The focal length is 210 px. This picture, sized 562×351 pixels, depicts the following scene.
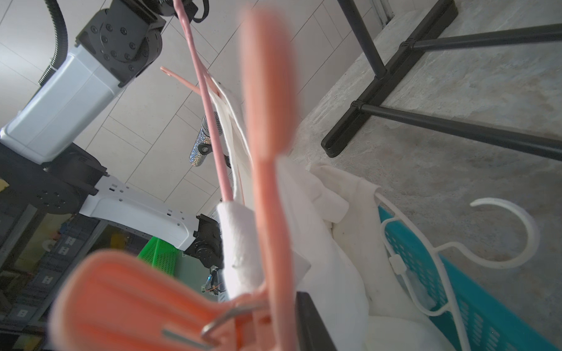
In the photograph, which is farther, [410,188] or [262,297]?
[410,188]

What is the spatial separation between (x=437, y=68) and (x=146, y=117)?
75.7cm

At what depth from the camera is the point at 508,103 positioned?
311mm

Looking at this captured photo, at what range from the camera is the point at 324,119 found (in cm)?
62.1

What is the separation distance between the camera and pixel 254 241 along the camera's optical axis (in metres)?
0.089

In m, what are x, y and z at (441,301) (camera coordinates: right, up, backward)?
(0.147, -0.107, -0.190)

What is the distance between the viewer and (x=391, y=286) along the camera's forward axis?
20.9 centimetres

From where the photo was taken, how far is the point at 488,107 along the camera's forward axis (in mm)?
327

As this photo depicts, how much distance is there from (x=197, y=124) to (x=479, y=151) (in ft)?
2.264

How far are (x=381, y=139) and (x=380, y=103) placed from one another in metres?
0.103

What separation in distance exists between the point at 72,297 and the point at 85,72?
0.296 meters

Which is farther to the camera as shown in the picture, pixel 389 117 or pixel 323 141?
pixel 323 141

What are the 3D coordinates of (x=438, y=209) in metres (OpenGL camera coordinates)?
(0.223, -0.045, -0.300)

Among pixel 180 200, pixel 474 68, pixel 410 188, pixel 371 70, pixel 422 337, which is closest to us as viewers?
pixel 422 337

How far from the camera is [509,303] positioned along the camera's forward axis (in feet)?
0.702

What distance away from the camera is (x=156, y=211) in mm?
409

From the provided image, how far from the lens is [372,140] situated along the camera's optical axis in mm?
453

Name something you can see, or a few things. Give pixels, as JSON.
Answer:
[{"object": "pink hanger", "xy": [208, 113]}]
